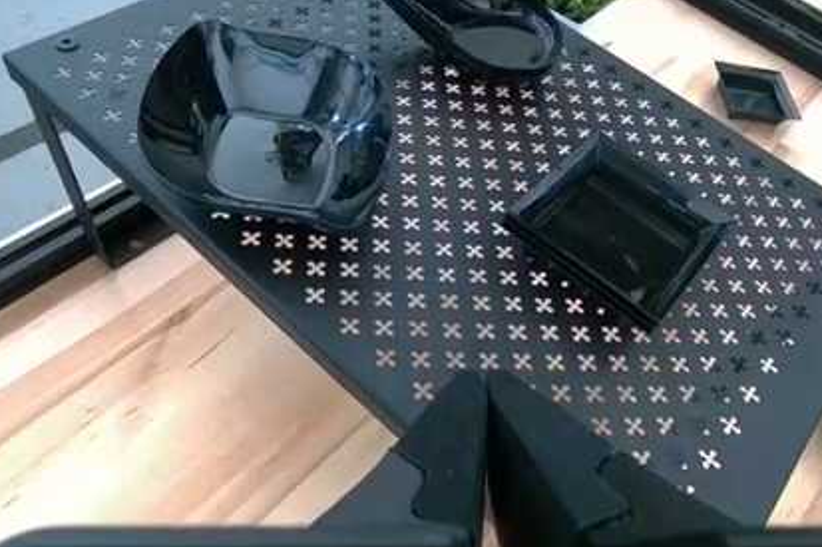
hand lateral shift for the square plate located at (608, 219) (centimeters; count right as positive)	+5.6
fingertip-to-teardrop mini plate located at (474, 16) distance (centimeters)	22.8
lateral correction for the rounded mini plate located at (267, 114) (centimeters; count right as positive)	-7.3
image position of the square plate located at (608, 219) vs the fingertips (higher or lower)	higher
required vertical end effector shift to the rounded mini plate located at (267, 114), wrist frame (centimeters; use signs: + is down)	-3.5
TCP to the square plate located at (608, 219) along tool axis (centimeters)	13.8
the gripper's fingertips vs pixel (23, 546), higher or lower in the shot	higher
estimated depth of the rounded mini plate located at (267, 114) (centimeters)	24.8
